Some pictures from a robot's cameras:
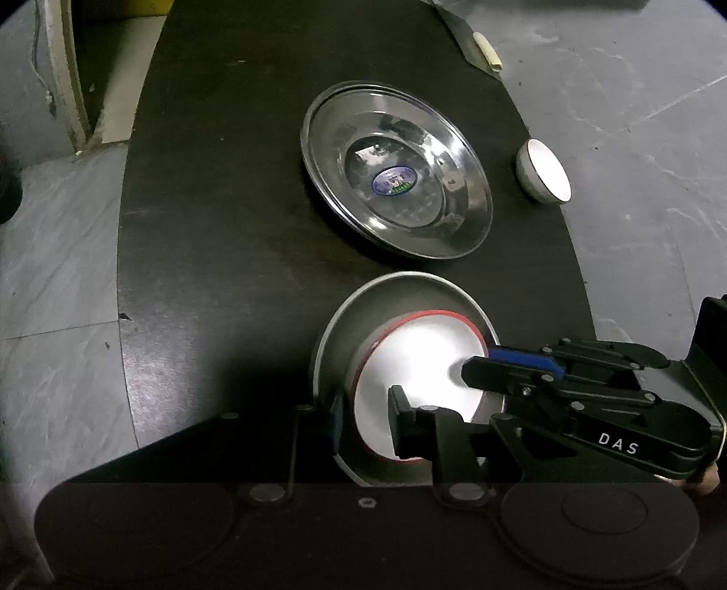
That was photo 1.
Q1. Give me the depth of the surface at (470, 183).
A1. The camera is 0.271 meters from the surface at (470, 183).

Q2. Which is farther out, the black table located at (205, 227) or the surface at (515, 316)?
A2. I'd go with the surface at (515, 316).

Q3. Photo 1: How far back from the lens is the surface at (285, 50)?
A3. Roughly 0.243 meters from the viewpoint.

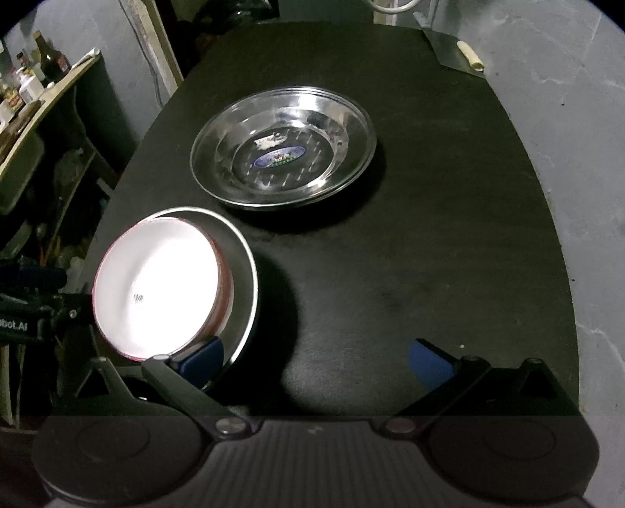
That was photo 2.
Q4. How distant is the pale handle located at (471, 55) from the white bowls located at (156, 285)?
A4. My estimate is 0.532 meters.

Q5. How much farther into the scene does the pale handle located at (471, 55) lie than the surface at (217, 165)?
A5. 0.091 meters, approximately.

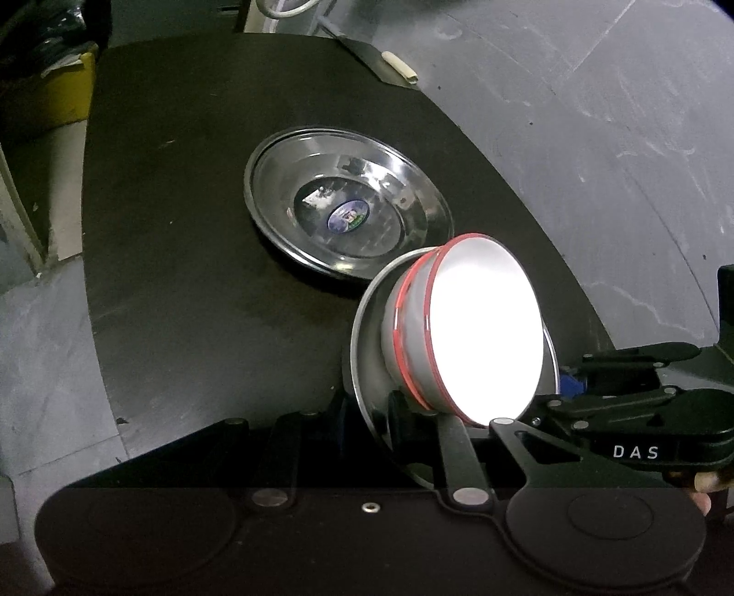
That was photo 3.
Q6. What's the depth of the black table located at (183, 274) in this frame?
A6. Roughly 0.195 meters.

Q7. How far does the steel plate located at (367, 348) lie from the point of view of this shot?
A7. Close to 0.146 meters.

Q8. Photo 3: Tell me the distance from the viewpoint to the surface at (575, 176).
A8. Close to 0.347 meters.

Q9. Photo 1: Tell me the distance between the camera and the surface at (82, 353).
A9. Looks like 0.671 meters.

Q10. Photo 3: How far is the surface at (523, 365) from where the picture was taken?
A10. Approximately 0.158 meters.

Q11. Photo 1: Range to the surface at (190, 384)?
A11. It's roughly 0.167 meters from the lens.

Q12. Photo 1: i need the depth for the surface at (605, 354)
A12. 0.182 meters, roughly.

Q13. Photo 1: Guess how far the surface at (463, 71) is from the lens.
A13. I'd estimate 0.373 meters.

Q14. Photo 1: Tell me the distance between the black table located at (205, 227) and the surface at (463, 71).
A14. Just about 0.409 meters.

